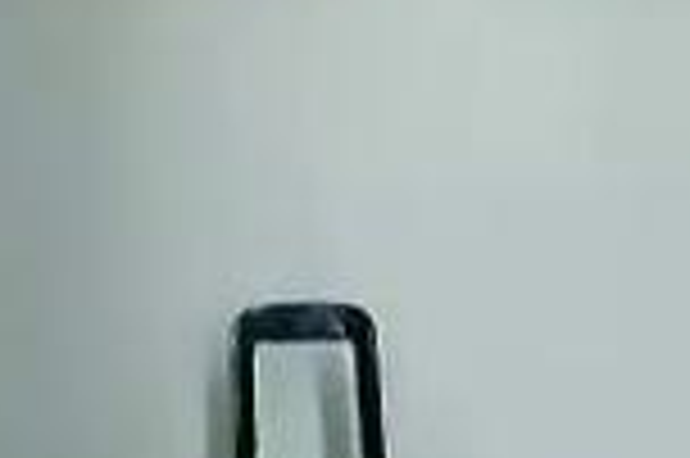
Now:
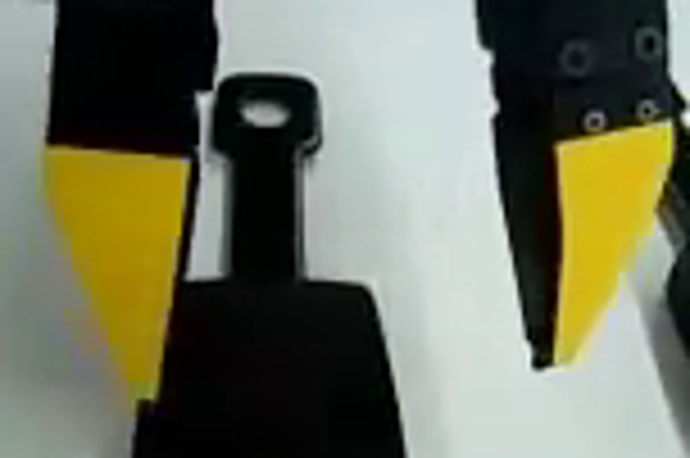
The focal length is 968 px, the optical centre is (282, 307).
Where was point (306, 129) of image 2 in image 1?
out of view
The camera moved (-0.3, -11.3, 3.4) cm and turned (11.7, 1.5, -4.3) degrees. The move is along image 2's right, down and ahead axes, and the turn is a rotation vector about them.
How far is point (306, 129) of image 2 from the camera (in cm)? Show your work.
Same point in image 1: out of view, so can't triangulate
Depth by eye ≈ 24.8 cm
